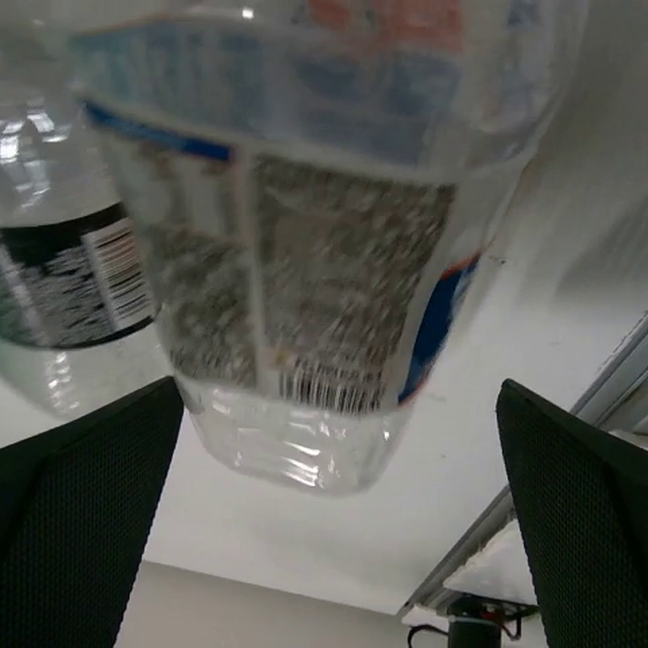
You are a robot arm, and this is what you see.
> If this image were projected onto a thin translucent screen, which side of the labelled bottle at (323, 203) would the dark label at (39, 258) seem to be on, right or left, to someone standing behind the screen?
right
> With pixel x increasing to the right, is the image centre's x minus the dark label at (39, 258)'s x-coordinate positive or negative?
positive
